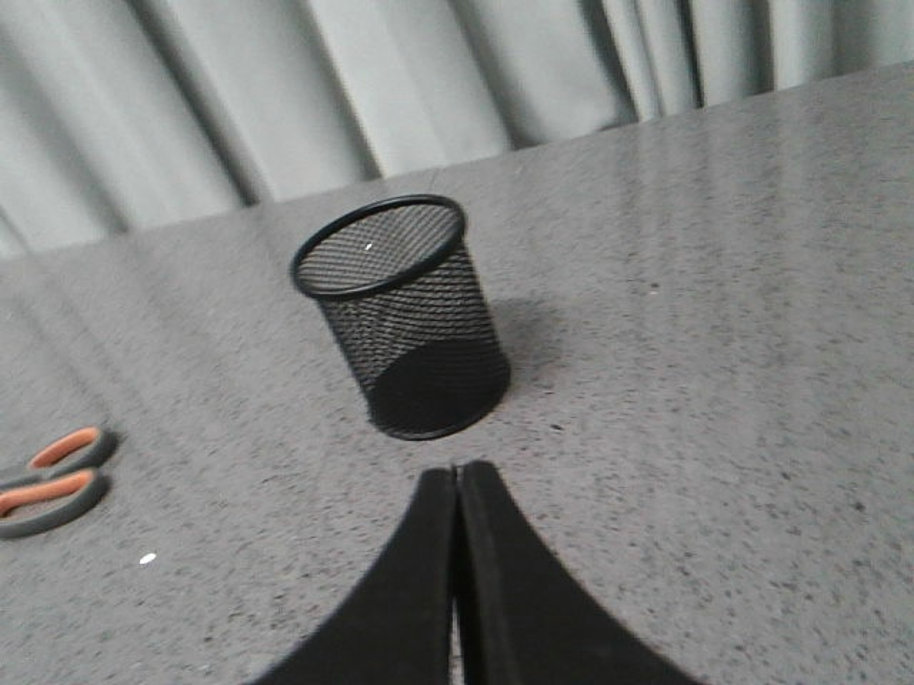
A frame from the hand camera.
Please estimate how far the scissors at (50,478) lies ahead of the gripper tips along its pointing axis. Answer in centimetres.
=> Around 25.7 centimetres
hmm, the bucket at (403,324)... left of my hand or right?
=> Left
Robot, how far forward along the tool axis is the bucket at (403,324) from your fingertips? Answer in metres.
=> Around 0.202 metres
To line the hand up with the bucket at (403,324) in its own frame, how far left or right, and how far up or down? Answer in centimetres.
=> 2.5 centimetres to the left; 4.0 centimetres down
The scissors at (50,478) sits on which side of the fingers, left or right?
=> Left
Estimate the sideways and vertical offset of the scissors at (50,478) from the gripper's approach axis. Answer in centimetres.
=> 23.6 centimetres to the left; 15.5 centimetres down
